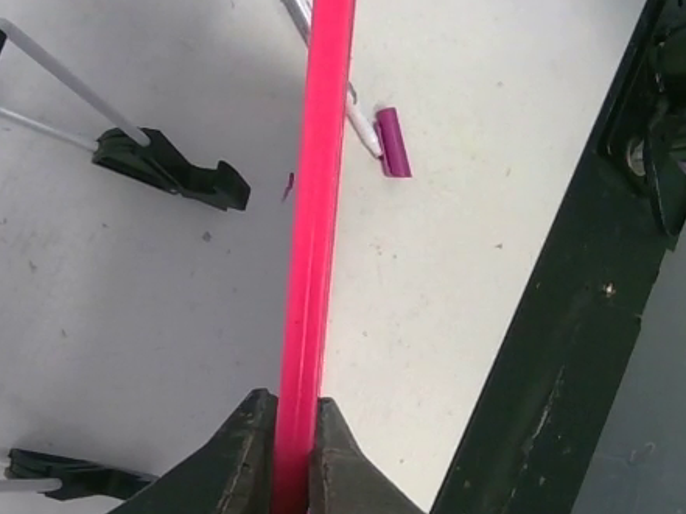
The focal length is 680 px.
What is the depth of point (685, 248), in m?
0.570
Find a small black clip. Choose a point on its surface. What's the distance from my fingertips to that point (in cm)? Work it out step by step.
Where the fingertips would meet: at (290, 409), depth ≈ 14.9 cm
Small black clip: at (154, 164), depth ≈ 30.3 cm
Ahead = object depth − fingertip depth = 30.3 − 14.9 = 15.4 cm
Right of the fingertips ≈ -6.6 cm
Down from the fingertips ≈ -9.2 cm
Straight-line distance = √(ahead² + right² + down²) = √(15.4² + (-6.6)² + (-9.2)²) = 19.1 cm
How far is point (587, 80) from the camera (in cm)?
48.9
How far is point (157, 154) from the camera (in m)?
0.299
